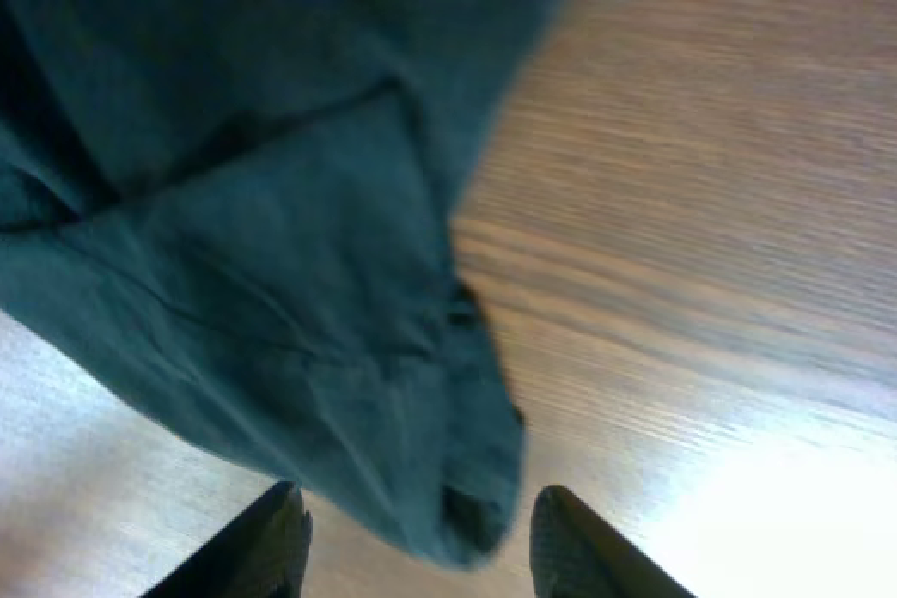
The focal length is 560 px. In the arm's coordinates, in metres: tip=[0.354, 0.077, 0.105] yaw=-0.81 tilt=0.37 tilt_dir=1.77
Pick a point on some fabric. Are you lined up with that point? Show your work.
Fabric: pixel (179, 165)
Spot straight below the gripper: (519, 335)
Error right in the picture ≈ -0.128 m
Error up in the picture ≈ 0.060 m
Picture right, in the arm's axes = (cos(yaw), sin(yaw)) = (cos(-0.81), sin(-0.81)) = (0.689, -0.724)
Picture up, in the arm's axes = (-sin(yaw), cos(yaw)) = (0.724, 0.689)
Move = error right × picture right + error up × picture up = -0.128 × (0.689, -0.724) + 0.060 × (0.724, 0.689) = (-0.045, 0.134) m
New position = tip + move = (0.354, 0.077) + (-0.045, 0.134) = (0.309, 0.211) m
Length of the move = √((-0.045)² + 0.134²) = 0.141 m
Lined up (within 0.02 m)? 0.141 ≥ 0.02, so no
